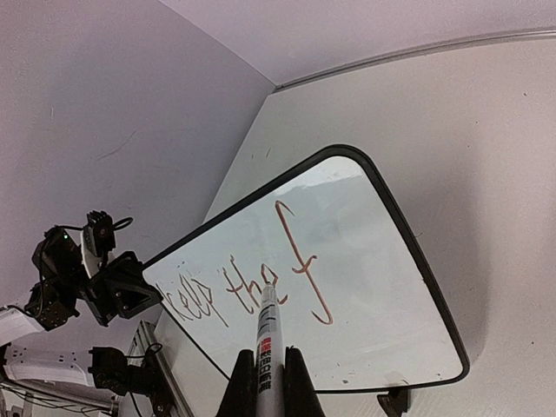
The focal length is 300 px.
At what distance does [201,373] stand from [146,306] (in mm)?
222

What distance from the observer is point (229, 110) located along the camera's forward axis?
75.7 cm

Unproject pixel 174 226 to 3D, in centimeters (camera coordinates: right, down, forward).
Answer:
(-24.3, 4.2, 71.9)

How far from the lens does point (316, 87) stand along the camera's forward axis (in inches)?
23.64

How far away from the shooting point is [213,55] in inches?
27.84

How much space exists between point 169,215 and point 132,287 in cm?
40.0

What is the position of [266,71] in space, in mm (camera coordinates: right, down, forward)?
(-15, -378, 765)

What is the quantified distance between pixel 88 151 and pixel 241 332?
55.4 centimetres

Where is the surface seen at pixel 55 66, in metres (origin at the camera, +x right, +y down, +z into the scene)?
(-0.494, -0.326, 0.505)

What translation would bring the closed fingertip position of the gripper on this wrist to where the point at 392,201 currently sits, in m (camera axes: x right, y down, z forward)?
(0.062, -0.056, 0.057)

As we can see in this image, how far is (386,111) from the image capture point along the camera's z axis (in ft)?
1.35

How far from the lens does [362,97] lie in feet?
1.53

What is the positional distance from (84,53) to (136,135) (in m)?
0.24

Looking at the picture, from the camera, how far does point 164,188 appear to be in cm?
69.5

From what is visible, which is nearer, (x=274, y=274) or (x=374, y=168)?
(x=374, y=168)

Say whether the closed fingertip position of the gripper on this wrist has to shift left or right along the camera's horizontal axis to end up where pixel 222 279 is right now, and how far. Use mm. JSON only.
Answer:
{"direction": "left", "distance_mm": 44}

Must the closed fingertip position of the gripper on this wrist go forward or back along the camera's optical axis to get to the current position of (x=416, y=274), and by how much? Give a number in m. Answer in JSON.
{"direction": "forward", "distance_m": 0.067}

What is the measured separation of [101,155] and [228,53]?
1.389 ft

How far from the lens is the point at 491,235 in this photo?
22.8 cm

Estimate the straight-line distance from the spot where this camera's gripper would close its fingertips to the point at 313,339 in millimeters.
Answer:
152

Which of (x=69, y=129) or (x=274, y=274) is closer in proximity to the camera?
(x=274, y=274)

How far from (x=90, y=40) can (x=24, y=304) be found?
581mm

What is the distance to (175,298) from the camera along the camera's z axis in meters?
0.31

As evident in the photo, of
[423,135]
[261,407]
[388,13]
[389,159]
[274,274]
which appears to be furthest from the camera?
[388,13]

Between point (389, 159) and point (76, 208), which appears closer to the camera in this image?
point (389, 159)

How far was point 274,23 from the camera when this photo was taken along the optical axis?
0.55 m

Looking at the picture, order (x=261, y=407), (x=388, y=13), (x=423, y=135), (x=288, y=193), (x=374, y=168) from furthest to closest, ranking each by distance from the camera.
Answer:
(x=388, y=13), (x=423, y=135), (x=288, y=193), (x=374, y=168), (x=261, y=407)
